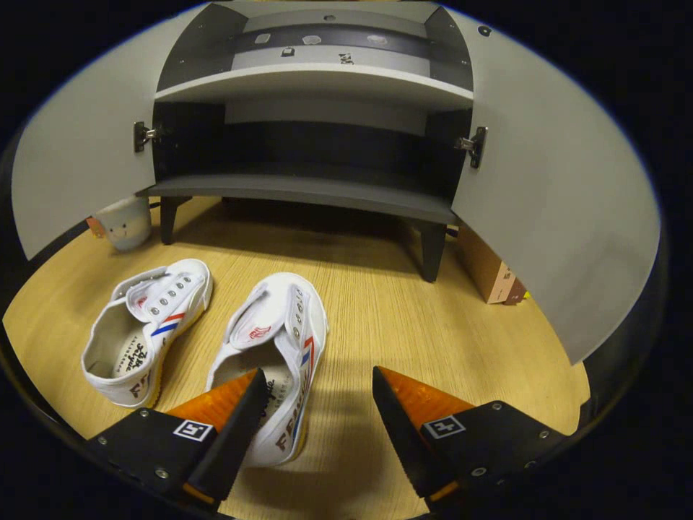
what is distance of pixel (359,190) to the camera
30.8 cm.
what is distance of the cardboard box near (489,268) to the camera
31.4 cm.
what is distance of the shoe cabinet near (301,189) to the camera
28.0 cm.
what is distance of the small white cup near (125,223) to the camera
25.6 cm.
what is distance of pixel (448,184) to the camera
34.9 cm.
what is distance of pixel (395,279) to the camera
34.5 cm.
